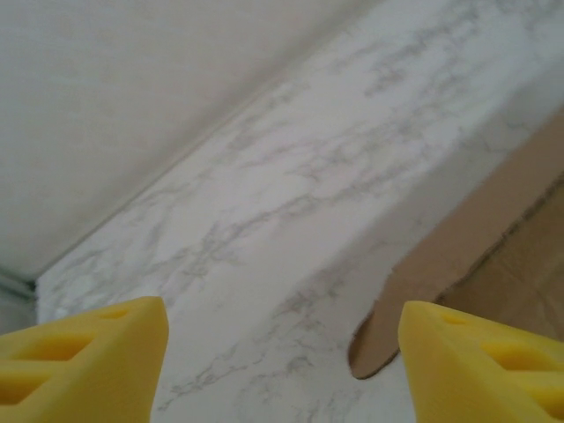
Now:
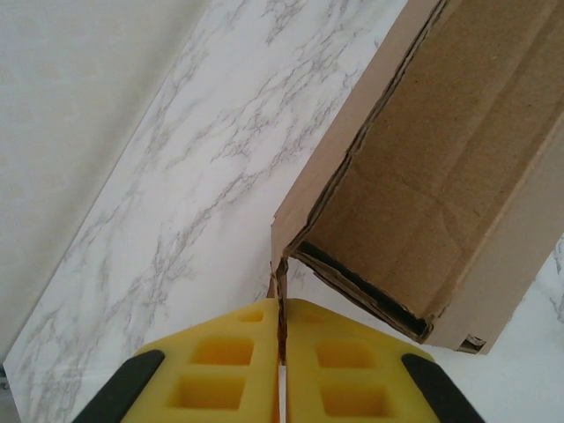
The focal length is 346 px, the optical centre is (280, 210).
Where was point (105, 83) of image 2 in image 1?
[215, 79]
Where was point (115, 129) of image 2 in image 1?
[206, 119]
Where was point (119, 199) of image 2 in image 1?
[190, 178]
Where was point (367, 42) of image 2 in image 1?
[453, 125]
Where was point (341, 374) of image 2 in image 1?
on the gripper
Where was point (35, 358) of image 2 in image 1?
[69, 284]
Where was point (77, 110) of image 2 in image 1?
[184, 93]
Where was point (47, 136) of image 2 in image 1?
[153, 105]
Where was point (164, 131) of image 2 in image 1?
[249, 136]
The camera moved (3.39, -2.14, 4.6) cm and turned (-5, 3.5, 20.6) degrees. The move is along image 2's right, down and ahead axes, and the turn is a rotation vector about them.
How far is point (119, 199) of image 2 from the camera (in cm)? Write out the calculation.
Match in image 1: (190, 178)
Lens distortion: small
Without the rotation = (190, 178) rotated by (5, -3.5, -20.6) degrees = (156, 186)
Shift in x = 156 - 119 = 37 px
Pixels from centre = 156 - 280 = -124 px
Depth = (focal length * move right - pixels from centre * move ahead) / shift = (346 * 3.39 - (-124) * 4.6) / 37 = (1172.94 - (-570.4)) / 37 = 1743.34 / 37 = 47.1 cm
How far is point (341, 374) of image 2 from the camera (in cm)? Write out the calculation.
Match in image 1: it moves with the camera, so can't triangulate
Depth: about 5.8 cm
